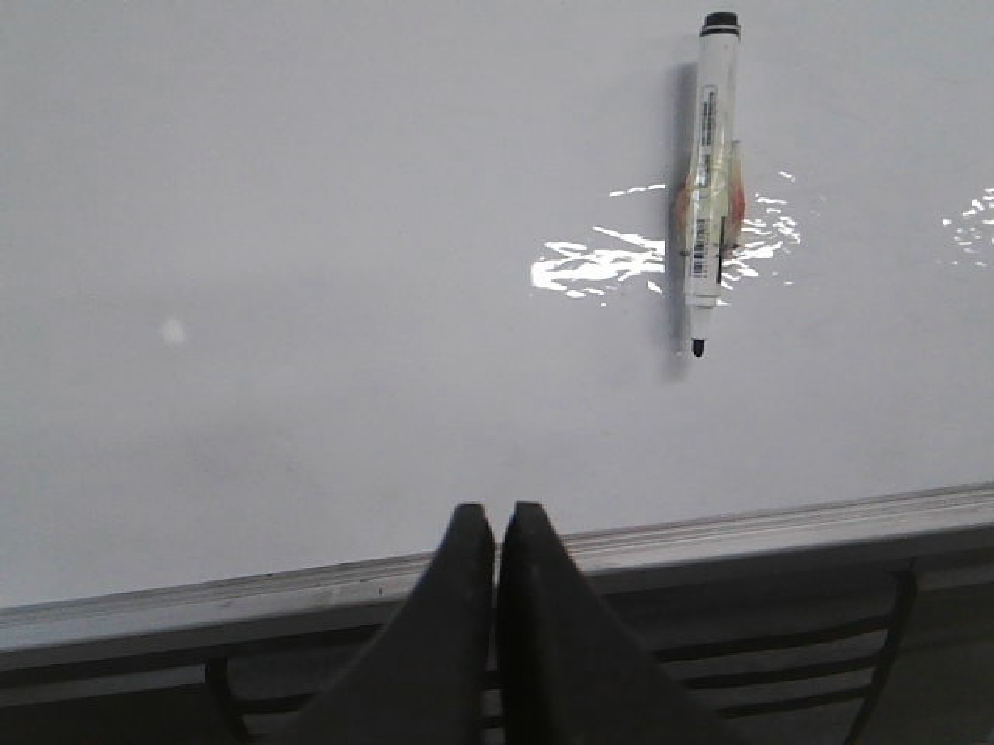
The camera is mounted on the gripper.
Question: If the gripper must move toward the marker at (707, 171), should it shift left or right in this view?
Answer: right

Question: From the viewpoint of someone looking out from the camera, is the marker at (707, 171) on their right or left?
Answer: right

